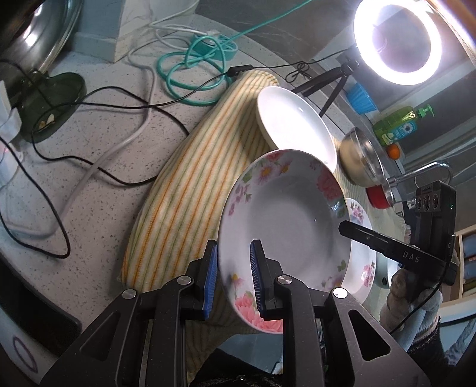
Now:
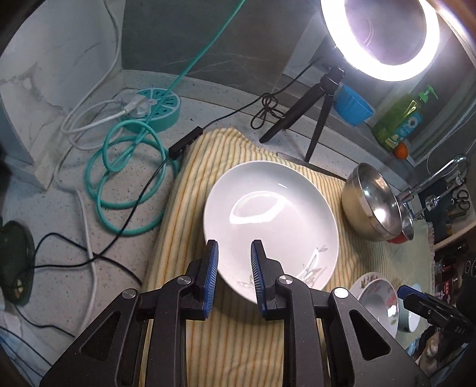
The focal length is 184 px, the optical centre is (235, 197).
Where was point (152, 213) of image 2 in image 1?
[207, 98]
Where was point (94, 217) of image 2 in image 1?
[159, 86]
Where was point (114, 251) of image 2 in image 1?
[171, 109]
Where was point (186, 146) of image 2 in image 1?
[240, 72]
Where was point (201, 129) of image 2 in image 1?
[252, 67]
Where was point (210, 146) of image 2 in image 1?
[258, 76]
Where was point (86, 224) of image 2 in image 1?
[152, 86]
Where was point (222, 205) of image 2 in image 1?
[266, 101]
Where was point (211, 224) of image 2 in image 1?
[260, 103]
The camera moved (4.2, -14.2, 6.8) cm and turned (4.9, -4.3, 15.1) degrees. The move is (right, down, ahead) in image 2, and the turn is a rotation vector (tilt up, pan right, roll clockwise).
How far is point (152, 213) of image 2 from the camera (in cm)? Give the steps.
Same point in image 1: (207, 98)
Lens distortion: too large to triangulate
Depth ≈ 21.0 cm
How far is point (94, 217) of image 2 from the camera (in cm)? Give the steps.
Same point in image 1: (159, 86)
Lens distortion: too large to triangulate
Depth ≈ 18.1 cm
